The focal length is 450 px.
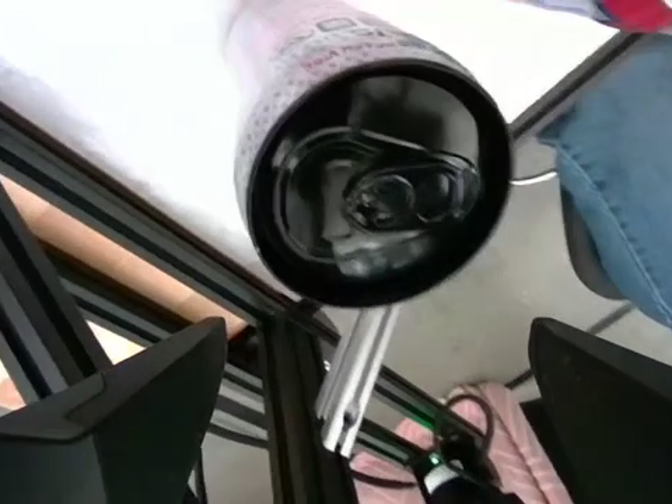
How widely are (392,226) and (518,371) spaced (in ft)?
6.38

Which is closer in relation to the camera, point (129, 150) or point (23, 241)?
point (23, 241)

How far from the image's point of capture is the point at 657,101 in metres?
0.39

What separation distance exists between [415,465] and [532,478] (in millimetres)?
1291

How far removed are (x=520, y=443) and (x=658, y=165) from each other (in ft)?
4.60

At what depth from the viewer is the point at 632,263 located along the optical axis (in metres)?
0.49

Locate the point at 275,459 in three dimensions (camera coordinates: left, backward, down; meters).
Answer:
(0.030, -0.224, 0.104)

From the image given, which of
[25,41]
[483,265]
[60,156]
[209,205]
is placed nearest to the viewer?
[25,41]

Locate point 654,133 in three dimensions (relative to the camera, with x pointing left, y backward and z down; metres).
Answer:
(-0.283, -0.401, -0.105)

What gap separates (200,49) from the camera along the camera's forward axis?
205 millimetres

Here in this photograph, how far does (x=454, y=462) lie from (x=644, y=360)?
378mm

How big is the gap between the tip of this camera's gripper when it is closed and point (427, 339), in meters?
1.55

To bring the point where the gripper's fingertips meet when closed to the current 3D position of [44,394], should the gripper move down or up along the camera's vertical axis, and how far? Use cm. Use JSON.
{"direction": "down", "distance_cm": 2.6}

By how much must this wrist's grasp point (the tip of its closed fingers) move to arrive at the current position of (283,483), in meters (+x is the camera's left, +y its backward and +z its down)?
(0.034, -0.103, 0.090)

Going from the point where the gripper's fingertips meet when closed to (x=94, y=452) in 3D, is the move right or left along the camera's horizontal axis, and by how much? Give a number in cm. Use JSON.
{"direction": "left", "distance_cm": 4.1}

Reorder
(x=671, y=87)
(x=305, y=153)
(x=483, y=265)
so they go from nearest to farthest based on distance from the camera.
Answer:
(x=305, y=153) < (x=671, y=87) < (x=483, y=265)

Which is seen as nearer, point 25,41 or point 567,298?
point 25,41

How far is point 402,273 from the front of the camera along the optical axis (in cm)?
10.0

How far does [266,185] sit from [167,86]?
0.505 ft

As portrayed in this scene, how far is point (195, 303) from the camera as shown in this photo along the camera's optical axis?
274 millimetres

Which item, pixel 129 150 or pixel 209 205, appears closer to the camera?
pixel 129 150

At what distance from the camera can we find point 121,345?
277 mm

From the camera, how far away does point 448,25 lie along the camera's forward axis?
0.730 ft

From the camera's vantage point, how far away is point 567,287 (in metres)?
1.58

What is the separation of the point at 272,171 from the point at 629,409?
7.4 cm

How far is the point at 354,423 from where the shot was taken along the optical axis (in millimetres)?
244

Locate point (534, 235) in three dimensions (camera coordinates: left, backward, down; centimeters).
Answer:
(-61.4, -140.6, -5.0)
